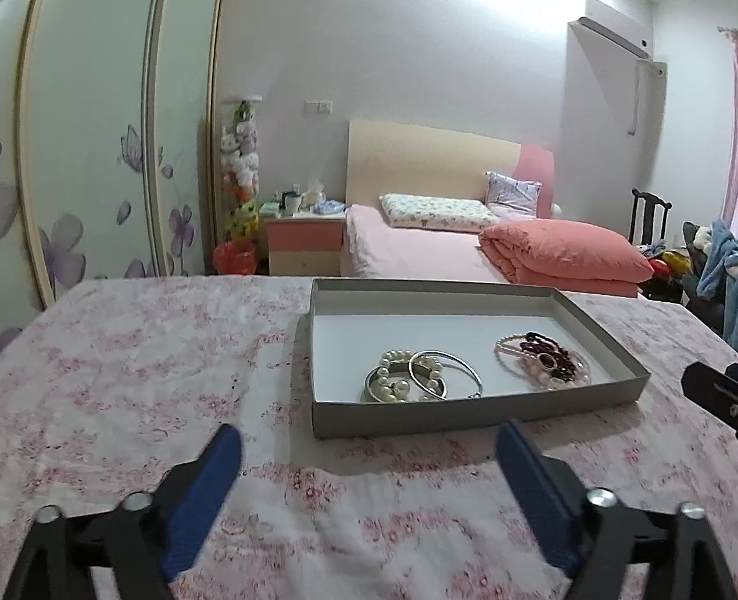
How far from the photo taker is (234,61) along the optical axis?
1.818 m

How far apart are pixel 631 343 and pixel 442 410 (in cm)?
35.4

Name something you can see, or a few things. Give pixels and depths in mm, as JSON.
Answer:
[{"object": "grey shallow tray", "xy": [475, 410], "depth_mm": 245}, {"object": "cloth-covered table", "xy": [139, 369], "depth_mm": 288}]

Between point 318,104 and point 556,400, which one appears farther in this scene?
point 318,104

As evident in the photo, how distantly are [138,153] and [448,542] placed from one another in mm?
1613

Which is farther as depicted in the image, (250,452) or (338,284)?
(338,284)

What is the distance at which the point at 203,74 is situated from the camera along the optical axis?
1683 mm

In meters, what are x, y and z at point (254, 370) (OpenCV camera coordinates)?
(-0.102, 0.062, 0.304)

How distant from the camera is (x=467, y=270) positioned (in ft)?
4.791

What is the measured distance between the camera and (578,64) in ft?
6.572

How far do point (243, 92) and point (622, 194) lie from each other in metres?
3.090

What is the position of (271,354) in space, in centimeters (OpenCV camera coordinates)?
(-9.3, 5.1, 33.0)

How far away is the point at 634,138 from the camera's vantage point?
228.4 cm

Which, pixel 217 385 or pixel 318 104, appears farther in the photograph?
pixel 318 104

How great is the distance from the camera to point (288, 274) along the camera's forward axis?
213.1 cm

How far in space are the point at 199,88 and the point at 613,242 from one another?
230.6cm

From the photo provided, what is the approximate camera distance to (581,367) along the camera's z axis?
1.060ft

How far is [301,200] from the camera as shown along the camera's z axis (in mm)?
2112
